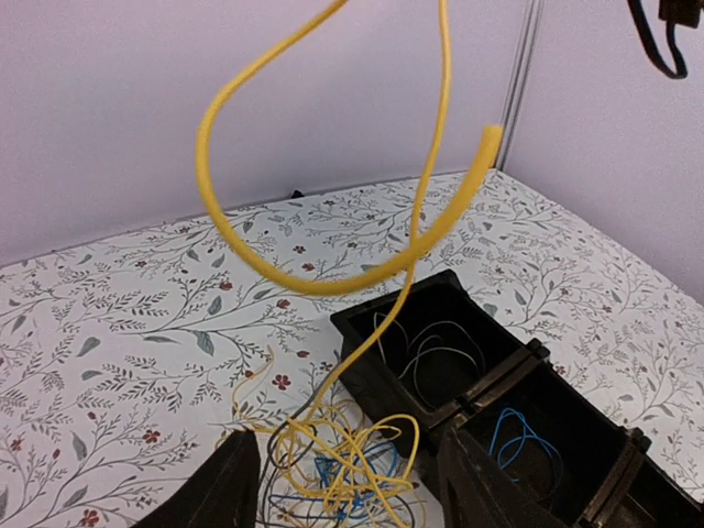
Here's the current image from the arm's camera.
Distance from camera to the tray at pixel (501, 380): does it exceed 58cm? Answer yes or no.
no

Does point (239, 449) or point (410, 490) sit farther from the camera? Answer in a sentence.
I think point (410, 490).

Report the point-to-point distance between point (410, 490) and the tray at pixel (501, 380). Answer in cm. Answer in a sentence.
That's roughly 11.1cm.

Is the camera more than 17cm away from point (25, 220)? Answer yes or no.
yes

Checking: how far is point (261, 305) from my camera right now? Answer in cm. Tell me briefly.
Roughly 40.5cm from the viewpoint.

